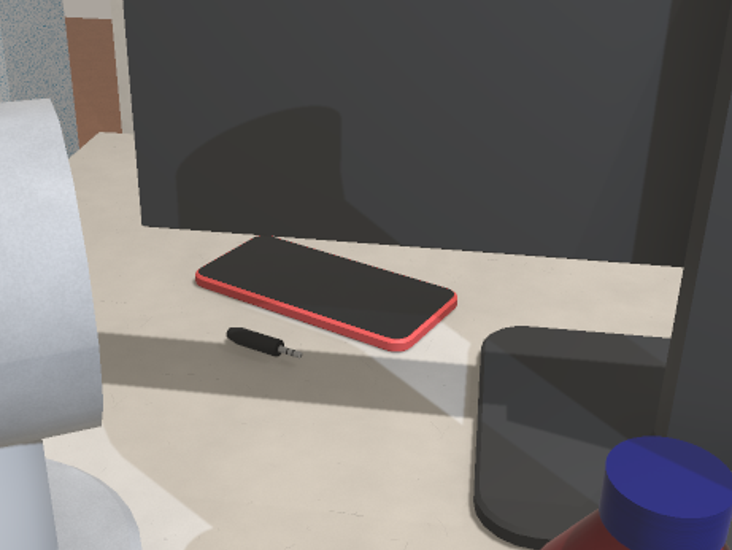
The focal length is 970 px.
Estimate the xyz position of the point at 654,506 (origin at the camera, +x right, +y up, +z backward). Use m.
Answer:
(0.065, -0.052, -0.220)

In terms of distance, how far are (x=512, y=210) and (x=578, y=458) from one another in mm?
116

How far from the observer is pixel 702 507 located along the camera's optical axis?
0.22m

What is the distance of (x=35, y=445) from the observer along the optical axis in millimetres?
316

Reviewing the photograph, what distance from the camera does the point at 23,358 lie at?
259 mm

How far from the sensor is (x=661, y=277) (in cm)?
62.3

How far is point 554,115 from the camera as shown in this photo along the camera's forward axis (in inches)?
15.70

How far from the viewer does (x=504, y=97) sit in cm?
39.8

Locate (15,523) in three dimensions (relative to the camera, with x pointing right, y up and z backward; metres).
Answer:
(-0.110, -0.078, -0.308)

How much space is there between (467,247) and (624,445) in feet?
0.65

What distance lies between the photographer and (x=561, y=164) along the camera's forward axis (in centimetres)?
40.8

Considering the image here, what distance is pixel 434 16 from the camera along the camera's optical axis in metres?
0.39

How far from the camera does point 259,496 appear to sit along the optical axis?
1.401ft

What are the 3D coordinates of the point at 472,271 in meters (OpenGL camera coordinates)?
(0.068, 0.003, -0.625)
